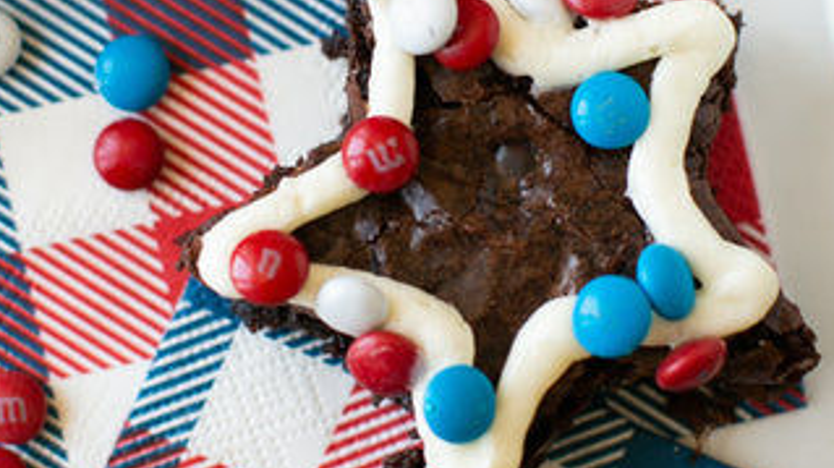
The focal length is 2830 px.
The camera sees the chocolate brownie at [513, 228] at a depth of forty-eight centimetres.
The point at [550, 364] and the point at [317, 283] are four centimetres apart.
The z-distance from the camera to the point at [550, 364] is forty-seven centimetres.
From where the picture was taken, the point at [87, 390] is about fifty centimetres away.
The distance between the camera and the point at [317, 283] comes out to forty-eight centimetres.
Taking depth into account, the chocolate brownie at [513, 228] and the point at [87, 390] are eight centimetres apart.
